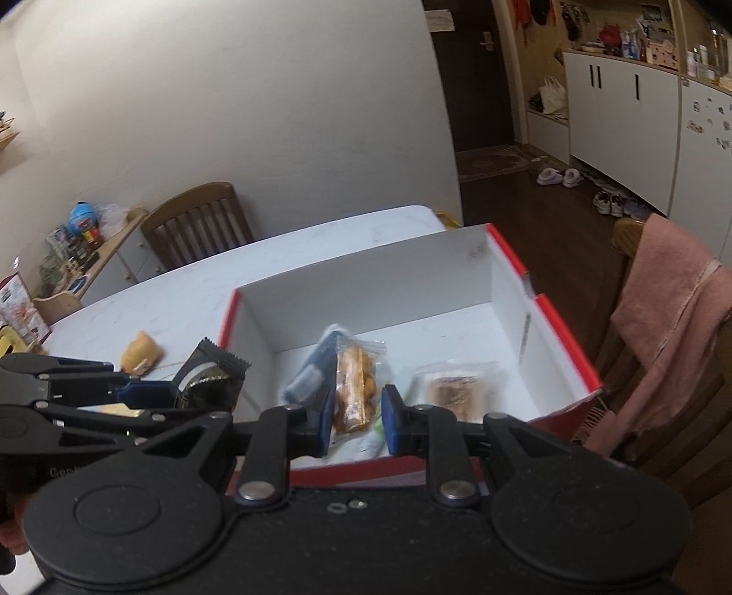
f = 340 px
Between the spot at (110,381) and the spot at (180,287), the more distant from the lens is the spot at (180,287).
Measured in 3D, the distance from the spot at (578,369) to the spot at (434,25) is 298 centimetres.
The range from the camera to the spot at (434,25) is 196 centimetres.
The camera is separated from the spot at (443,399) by 28 centimetres.
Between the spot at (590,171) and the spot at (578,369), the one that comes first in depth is the spot at (578,369).
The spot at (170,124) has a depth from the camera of 102 centimetres.
